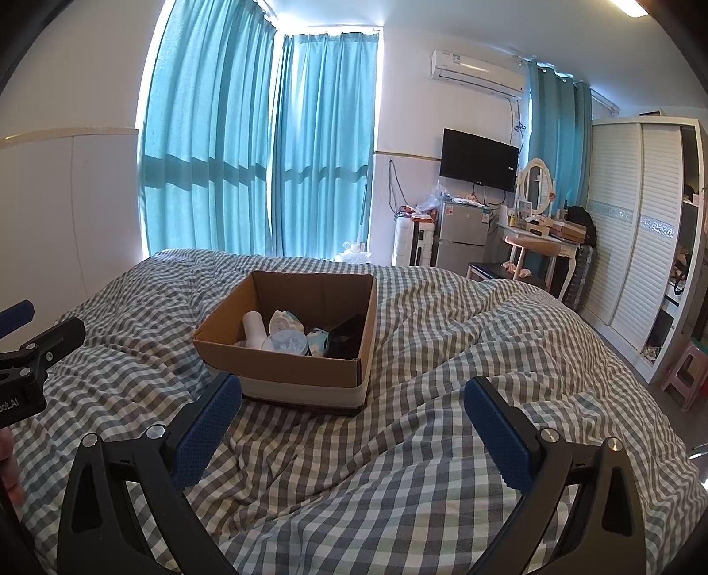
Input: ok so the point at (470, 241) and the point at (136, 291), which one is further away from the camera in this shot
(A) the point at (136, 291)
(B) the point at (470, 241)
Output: (B) the point at (470, 241)
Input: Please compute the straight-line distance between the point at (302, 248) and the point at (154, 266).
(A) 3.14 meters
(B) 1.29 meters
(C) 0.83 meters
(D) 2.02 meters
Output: (D) 2.02 meters
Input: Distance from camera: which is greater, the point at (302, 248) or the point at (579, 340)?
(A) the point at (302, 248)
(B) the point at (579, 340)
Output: (A) the point at (302, 248)
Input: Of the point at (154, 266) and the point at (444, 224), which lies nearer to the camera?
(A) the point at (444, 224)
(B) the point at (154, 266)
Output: (B) the point at (154, 266)
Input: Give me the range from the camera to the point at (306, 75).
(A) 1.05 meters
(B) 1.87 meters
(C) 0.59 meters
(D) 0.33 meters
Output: (B) 1.87 meters
